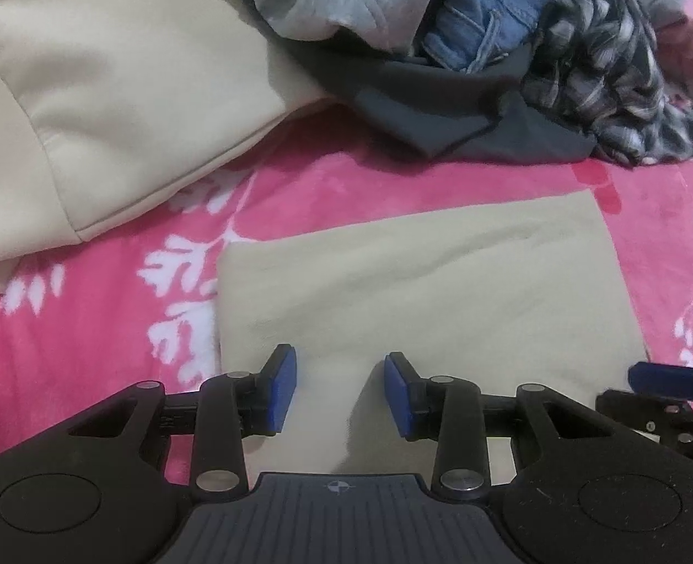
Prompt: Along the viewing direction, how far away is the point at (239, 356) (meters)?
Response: About 0.148 m.

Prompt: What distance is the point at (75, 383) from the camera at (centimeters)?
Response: About 15.4 cm.

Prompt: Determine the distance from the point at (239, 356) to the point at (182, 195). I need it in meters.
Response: About 0.109 m.

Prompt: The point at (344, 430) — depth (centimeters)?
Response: About 13.7 cm.

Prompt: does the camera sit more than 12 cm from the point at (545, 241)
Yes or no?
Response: Yes.

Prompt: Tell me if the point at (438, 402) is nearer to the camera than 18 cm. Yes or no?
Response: Yes.

